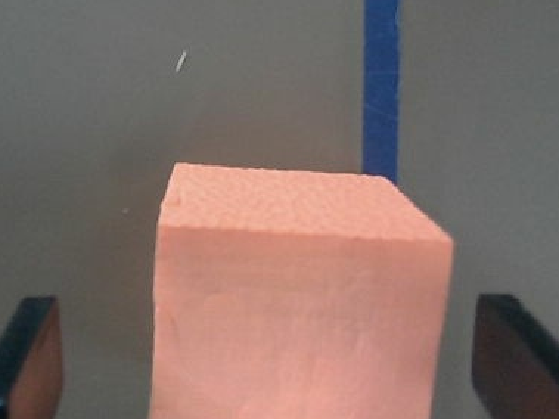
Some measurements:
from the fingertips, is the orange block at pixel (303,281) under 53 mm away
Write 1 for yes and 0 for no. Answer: 1
